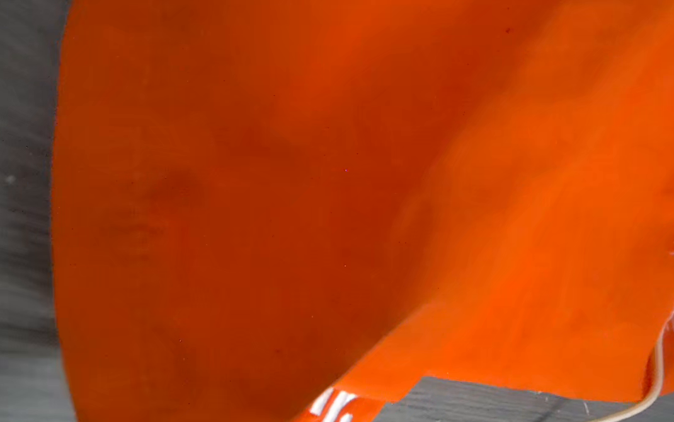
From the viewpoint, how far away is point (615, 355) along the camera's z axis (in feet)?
0.860

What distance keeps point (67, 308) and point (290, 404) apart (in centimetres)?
6.7

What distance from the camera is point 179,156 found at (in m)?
0.108

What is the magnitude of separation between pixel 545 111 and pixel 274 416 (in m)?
0.124

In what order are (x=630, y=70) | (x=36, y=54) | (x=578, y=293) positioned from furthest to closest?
(x=578, y=293) → (x=630, y=70) → (x=36, y=54)

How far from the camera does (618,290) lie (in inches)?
9.87

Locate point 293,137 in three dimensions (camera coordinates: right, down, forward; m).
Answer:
(-0.013, -0.018, 0.119)

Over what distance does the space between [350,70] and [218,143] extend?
0.134 feet

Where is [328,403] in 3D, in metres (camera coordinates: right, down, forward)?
(-0.004, 0.073, 0.166)

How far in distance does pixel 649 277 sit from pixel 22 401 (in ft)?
1.015

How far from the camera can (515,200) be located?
0.495 ft

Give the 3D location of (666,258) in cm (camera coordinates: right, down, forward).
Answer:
(18.8, 2.8, 27.1)

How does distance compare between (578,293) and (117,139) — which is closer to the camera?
(117,139)

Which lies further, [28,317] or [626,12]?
[626,12]

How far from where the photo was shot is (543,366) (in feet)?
0.760

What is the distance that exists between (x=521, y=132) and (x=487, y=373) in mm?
117

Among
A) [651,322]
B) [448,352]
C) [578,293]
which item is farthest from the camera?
[651,322]

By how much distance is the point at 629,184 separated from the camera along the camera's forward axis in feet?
0.770

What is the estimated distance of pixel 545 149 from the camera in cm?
15.3

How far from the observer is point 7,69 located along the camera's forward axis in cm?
8.8

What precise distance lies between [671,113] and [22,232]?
10.85 inches

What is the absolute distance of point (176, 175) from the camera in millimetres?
108
